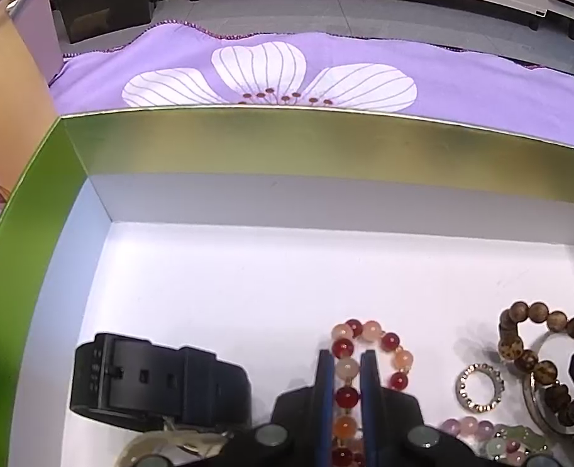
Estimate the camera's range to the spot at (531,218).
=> Roughly 16.9 cm.
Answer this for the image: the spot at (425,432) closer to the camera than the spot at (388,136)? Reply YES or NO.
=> YES.
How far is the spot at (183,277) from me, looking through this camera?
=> The depth is 17.6 cm.
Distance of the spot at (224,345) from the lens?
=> About 15.7 cm from the camera.
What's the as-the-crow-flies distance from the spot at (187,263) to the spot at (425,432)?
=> It comes to 13.5 cm.
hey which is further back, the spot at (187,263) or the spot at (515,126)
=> The spot at (515,126) is further.
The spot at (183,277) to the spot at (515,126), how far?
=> Approximately 26.2 cm.
